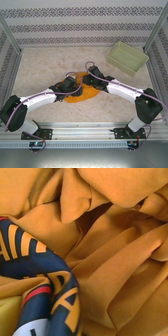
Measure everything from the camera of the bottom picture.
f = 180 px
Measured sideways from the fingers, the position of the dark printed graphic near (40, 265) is 1 inch to the left.
